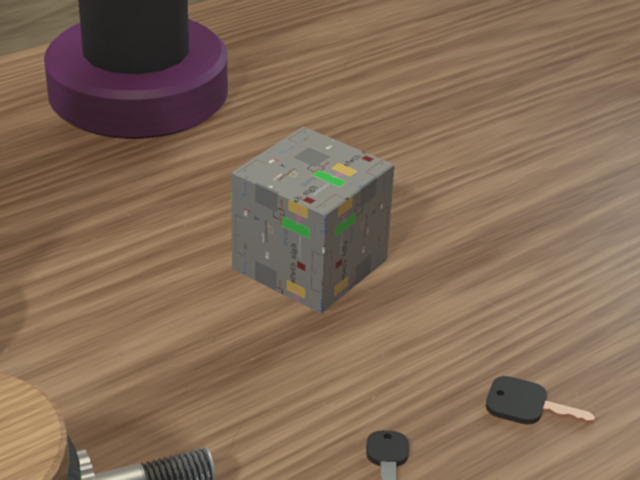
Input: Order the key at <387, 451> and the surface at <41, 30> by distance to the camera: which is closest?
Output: the key at <387, 451>
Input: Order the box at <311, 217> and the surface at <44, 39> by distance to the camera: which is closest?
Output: the box at <311, 217>
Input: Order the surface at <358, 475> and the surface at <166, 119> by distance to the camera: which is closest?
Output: the surface at <358, 475>
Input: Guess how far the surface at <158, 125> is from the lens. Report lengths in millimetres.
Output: approx. 799 millimetres
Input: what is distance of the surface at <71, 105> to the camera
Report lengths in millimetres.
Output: approx. 801 millimetres
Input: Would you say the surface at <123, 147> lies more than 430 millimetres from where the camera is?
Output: yes
